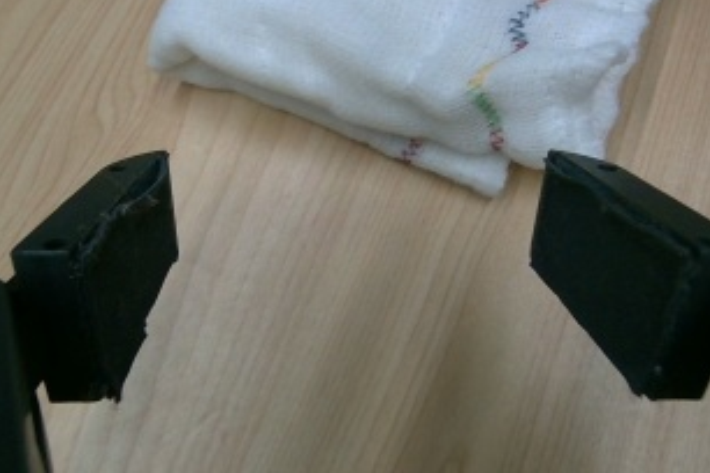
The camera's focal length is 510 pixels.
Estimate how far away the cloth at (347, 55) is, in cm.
15.4
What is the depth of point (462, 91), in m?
0.132
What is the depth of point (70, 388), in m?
0.071
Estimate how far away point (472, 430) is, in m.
0.126
